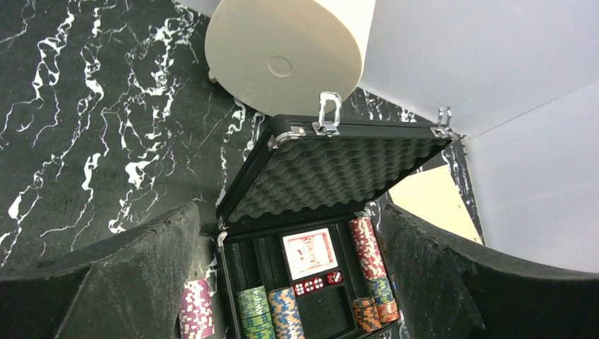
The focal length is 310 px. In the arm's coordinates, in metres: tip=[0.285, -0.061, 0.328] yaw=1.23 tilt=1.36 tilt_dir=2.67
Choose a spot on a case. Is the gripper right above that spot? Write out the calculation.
Case: at (323, 165)
Where the gripper would land: (165, 275)
Offset right in the image ≈ 0.132 m
Offset up in the image ≈ 0.120 m
Image right, in the arm's axes = (cos(yaw), sin(yaw)) = (cos(1.23), sin(1.23)) = (0.334, 0.942)
Image up, in the arm's axes = (-sin(yaw), cos(yaw)) = (-0.942, 0.334)
Move = offset right · image right + offset up · image up = 0.132 · (0.334, 0.942) + 0.120 · (-0.942, 0.334) = (-0.069, 0.164) m
Target = tip + move = (0.285, -0.061) + (-0.069, 0.164) = (0.216, 0.103) m
Distance to move = √((-0.069)² + 0.164²) = 0.178 m
Lined up (within 0.02 m)? 0.178 ≥ 0.02, so no
